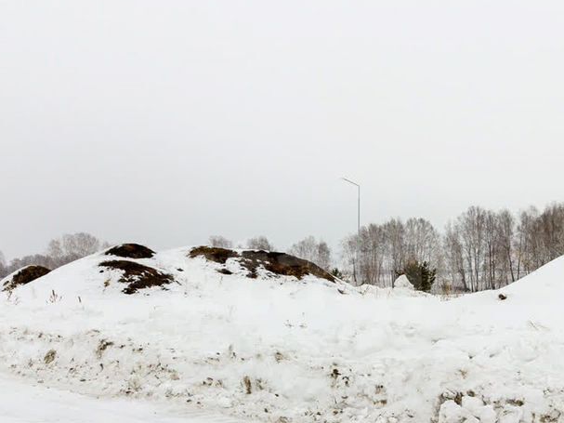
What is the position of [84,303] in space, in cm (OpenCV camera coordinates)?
(-516, 243, 1445)

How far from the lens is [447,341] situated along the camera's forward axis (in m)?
7.68

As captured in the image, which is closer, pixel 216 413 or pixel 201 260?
pixel 216 413

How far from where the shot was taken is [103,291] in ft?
99.9

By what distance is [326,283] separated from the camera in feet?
121

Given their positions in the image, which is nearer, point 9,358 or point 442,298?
point 9,358

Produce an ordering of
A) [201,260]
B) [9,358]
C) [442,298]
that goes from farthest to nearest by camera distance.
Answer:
1. [201,260]
2. [442,298]
3. [9,358]

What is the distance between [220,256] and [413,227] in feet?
142

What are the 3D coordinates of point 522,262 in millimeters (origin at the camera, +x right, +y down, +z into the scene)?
(27697, 5929, 62523)

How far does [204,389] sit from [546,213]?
6921 cm

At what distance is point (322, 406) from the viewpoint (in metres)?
6.61

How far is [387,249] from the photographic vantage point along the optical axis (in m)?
76.4

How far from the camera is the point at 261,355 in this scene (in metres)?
7.63

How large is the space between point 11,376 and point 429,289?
2787 cm

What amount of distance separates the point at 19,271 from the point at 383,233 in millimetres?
49921

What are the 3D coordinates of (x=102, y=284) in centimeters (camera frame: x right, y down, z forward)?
(-1013, 421, 3139)

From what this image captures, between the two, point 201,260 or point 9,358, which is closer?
point 9,358

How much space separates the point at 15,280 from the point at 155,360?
35.1 m

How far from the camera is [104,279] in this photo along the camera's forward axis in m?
32.1

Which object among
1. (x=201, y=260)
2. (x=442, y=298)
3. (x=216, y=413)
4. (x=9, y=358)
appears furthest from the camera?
(x=201, y=260)

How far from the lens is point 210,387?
296 inches

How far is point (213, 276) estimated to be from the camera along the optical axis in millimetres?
36438

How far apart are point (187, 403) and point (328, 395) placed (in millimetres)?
1912
